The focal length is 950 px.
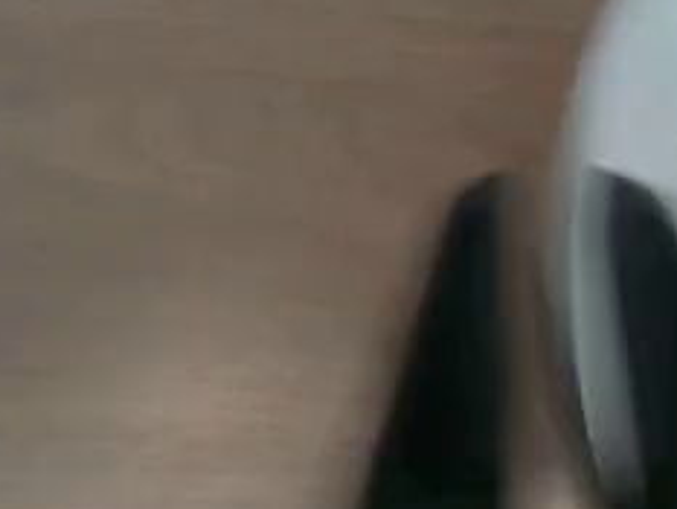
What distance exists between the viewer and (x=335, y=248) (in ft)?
0.47

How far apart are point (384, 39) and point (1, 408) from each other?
76mm

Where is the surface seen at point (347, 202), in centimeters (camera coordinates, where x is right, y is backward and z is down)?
(0.2, -14.4, -0.8)

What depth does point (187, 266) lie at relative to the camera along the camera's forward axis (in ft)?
0.46

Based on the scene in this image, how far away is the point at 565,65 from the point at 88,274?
79mm

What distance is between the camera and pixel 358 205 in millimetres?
144

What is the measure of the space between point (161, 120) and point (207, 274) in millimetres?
23

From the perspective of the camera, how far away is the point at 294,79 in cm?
14.6

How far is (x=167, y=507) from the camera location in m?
0.14

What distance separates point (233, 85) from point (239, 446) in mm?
53

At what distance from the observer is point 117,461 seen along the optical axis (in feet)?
0.45

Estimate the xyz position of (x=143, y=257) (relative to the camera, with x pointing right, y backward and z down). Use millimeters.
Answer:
(-27, -140, 0)

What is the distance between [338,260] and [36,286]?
0.04 meters

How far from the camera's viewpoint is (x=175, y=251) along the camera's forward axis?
0.14 metres

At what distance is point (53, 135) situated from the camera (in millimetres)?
141

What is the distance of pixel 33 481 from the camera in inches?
5.30

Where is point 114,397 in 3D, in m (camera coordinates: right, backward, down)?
(-0.030, -0.137, 0.020)
